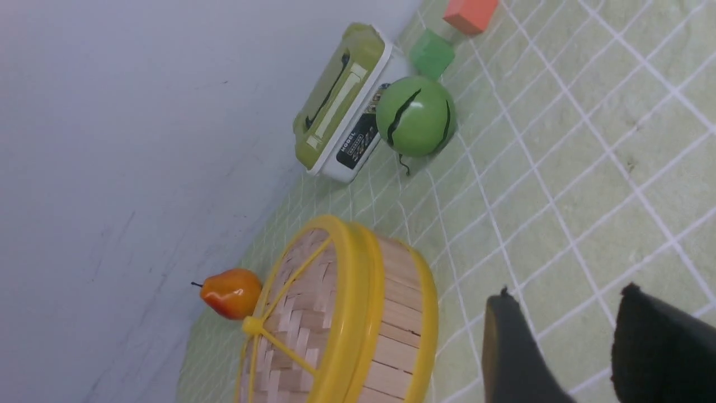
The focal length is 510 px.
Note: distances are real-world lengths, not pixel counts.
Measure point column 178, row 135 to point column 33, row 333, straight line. 58.5cm.
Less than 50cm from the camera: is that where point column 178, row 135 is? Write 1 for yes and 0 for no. 0
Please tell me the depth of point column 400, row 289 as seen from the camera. 38.7cm.
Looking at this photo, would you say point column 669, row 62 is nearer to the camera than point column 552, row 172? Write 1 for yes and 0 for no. 1
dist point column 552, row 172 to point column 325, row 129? 35.9cm.
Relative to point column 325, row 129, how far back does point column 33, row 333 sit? 43.5cm.
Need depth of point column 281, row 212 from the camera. 96.2cm.
